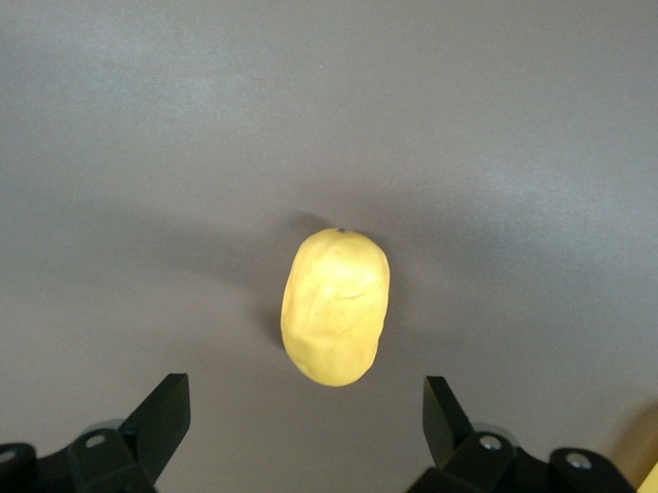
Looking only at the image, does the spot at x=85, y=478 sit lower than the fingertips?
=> Yes.
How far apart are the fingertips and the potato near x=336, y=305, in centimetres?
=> 5.0 centimetres.
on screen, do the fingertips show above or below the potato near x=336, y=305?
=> Below.
